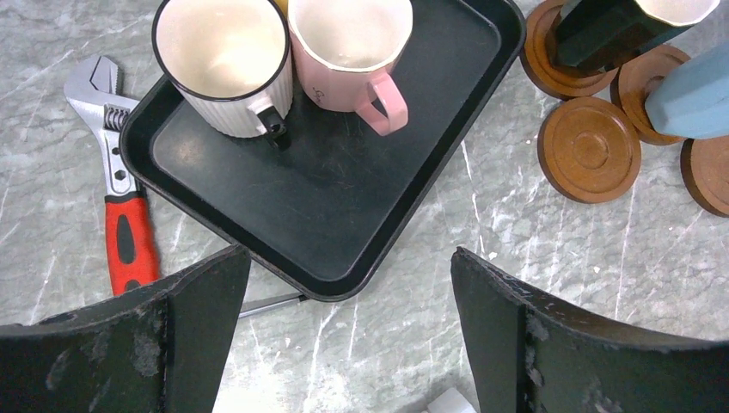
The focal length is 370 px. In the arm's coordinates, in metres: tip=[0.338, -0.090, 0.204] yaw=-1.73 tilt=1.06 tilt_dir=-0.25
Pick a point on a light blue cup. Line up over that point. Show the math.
Light blue cup: at (687, 105)
Spot straight below the gripper: (325, 261)
Offset right in the picture: about 0.326 m
Offset up in the picture: about 0.144 m
Picture right, in the arm's axes = (cos(yaw), sin(yaw)) = (cos(-1.73), sin(-1.73)) = (-0.159, -0.987)
Picture up, in the arm's axes = (-sin(yaw), cos(yaw)) = (0.987, -0.159)
Move = offset right * picture right + offset up * picture up = 0.326 * (-0.159, -0.987) + 0.144 * (0.987, -0.159) = (0.090, -0.345) m
New position = tip + move = (0.338, -0.090) + (0.090, -0.345) = (0.428, -0.435) m
Distance to move = sqrt(0.090^2 + (-0.345)^2) = 0.357 m
Already lined up (within 0.02 m)? 0.357 >= 0.02, so no
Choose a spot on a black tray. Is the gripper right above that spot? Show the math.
Black tray: at (315, 202)
Spot straight below the gripper: (325, 261)
Offset right in the picture: about -0.011 m
Offset up in the picture: about 0.053 m
Picture right, in the arm's axes = (cos(yaw), sin(yaw)) = (cos(-1.73), sin(-1.73)) = (-0.159, -0.987)
Picture up, in the arm's axes = (-sin(yaw), cos(yaw)) = (0.987, -0.159)
Move = offset right * picture right + offset up * picture up = -0.011 * (-0.159, -0.987) + 0.053 * (0.987, -0.159) = (0.054, 0.002) m
New position = tip + move = (0.338, -0.090) + (0.054, 0.002) = (0.392, -0.088) m
Distance to move = sqrt(0.054^2 + 0.002^2) = 0.054 m
Lined up (within 0.02 m)? 0.054 >= 0.02, so no
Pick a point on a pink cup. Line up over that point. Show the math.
Pink cup: at (350, 34)
Spot straight below the gripper: (325, 261)
Offset right in the picture: about 0.010 m
Offset up in the picture: about 0.165 m
Picture right, in the arm's axes = (cos(yaw), sin(yaw)) = (cos(-1.73), sin(-1.73)) = (-0.159, -0.987)
Picture up, in the arm's axes = (-sin(yaw), cos(yaw)) = (0.987, -0.159)
Move = offset right * picture right + offset up * picture up = 0.010 * (-0.159, -0.987) + 0.165 * (0.987, -0.159) = (0.161, -0.036) m
New position = tip + move = (0.338, -0.090) + (0.161, -0.036) = (0.499, -0.126) m
Distance to move = sqrt(0.161^2 + (-0.036)^2) = 0.165 m
Already lined up (within 0.02 m)? 0.165 >= 0.02, so no
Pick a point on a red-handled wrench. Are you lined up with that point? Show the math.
Red-handled wrench: at (102, 107)
Spot straight below the gripper: (325, 261)
Offset right in the picture: about -0.191 m
Offset up in the picture: about 0.124 m
Picture right, in the arm's axes = (cos(yaw), sin(yaw)) = (cos(-1.73), sin(-1.73)) = (-0.159, -0.987)
Picture up, in the arm's axes = (-sin(yaw), cos(yaw)) = (0.987, -0.159)
Move = offset right * picture right + offset up * picture up = -0.191 * (-0.159, -0.987) + 0.124 * (0.987, -0.159) = (0.153, 0.169) m
New position = tip + move = (0.338, -0.090) + (0.153, 0.169) = (0.491, 0.079) m
Distance to move = sqrt(0.153^2 + 0.169^2) = 0.228 m
Lined up (within 0.02 m)? 0.228 >= 0.02, so no
